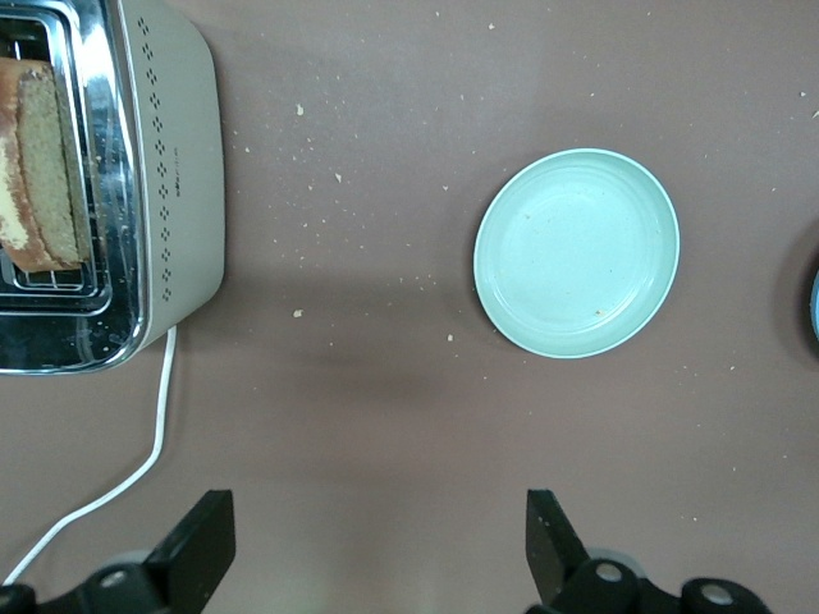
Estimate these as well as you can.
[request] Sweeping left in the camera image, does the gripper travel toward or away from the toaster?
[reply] toward
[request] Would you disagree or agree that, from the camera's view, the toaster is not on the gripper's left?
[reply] disagree
